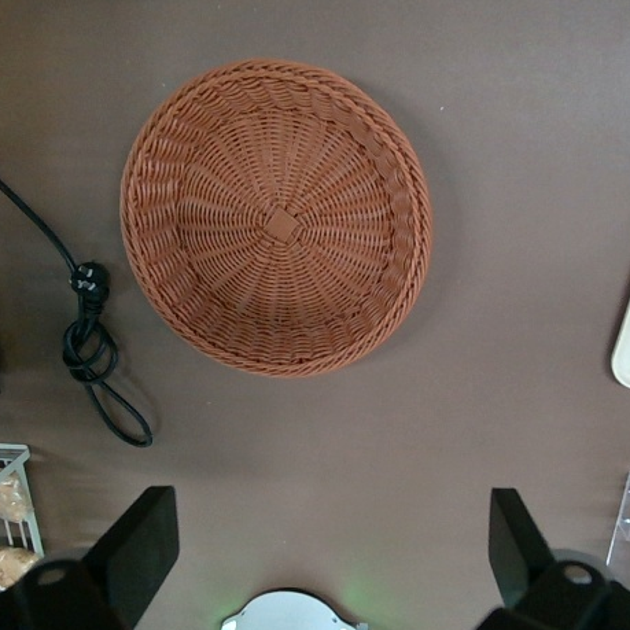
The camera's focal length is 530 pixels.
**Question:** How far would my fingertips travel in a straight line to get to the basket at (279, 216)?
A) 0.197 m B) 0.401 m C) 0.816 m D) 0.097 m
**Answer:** B

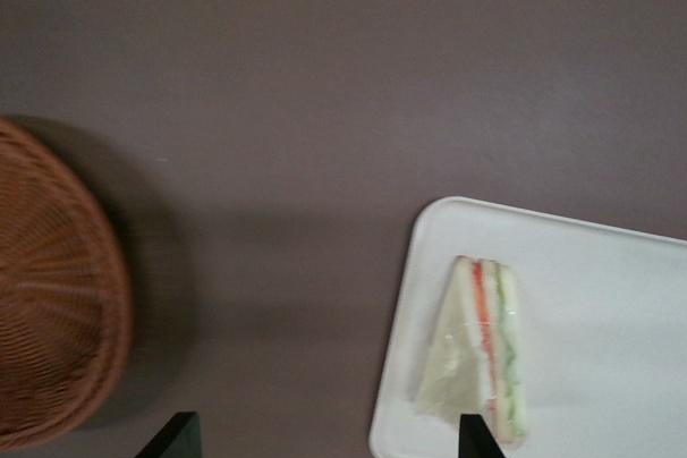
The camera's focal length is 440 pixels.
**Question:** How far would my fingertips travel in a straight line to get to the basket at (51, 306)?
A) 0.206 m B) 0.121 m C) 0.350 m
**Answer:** C

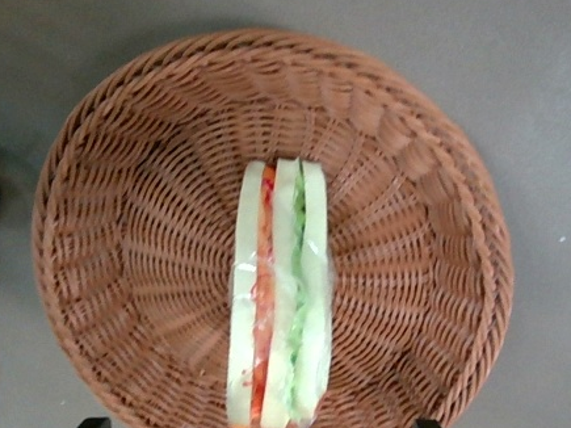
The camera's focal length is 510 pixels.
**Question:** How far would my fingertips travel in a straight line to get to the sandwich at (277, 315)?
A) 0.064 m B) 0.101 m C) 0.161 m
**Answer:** B

